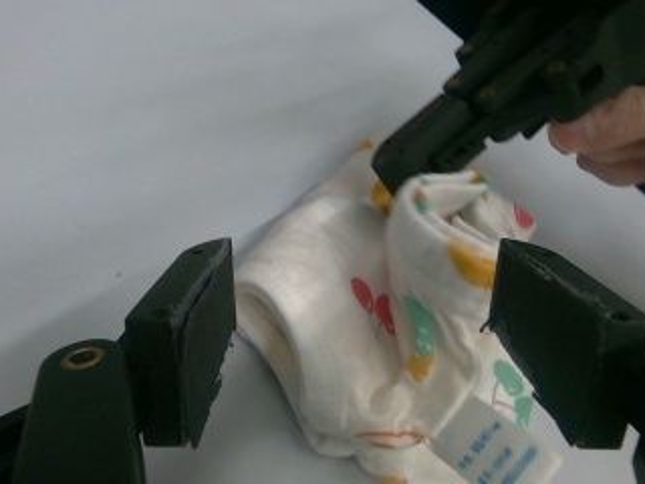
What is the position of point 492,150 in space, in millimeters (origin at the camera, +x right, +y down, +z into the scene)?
(119, -64, 305)

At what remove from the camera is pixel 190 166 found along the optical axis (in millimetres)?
183

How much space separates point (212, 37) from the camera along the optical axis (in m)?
0.242

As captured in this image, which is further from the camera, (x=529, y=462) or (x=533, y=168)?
(x=533, y=168)

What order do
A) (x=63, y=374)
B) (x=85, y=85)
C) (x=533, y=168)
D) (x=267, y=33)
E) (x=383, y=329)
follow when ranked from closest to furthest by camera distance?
1. (x=63, y=374)
2. (x=383, y=329)
3. (x=85, y=85)
4. (x=267, y=33)
5. (x=533, y=168)

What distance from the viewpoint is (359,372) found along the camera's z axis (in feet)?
0.379

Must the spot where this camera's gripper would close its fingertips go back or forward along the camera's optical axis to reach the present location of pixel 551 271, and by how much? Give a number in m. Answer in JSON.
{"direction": "back", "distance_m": 0.034}

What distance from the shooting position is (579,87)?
144 millimetres

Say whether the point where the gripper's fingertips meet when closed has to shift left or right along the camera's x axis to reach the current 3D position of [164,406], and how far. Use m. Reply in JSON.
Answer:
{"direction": "left", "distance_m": 0.035}

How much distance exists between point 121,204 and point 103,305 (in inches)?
1.61

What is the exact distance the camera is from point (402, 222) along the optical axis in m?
0.118

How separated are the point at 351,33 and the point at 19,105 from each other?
226 mm

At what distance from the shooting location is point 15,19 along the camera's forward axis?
188 millimetres

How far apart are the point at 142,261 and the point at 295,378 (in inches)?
2.57

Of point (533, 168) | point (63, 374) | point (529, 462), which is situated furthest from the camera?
point (533, 168)

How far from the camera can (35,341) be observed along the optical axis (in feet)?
0.399

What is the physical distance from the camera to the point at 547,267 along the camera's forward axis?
3.19 inches

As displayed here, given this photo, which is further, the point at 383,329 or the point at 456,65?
the point at 456,65

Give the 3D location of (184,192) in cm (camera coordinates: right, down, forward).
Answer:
(-5.5, -2.0, 17.4)

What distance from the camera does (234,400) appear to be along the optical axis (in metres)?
0.134

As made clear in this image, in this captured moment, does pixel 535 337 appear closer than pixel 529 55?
Yes

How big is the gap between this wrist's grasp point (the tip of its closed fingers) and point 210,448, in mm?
66

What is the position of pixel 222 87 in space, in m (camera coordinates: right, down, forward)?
(-0.050, -0.078, 0.221)

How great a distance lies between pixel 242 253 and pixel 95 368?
0.108 metres

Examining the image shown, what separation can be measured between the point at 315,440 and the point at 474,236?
0.079 metres

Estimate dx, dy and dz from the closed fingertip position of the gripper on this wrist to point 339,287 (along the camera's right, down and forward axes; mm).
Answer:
(-5, 7, 26)

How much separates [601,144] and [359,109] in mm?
137
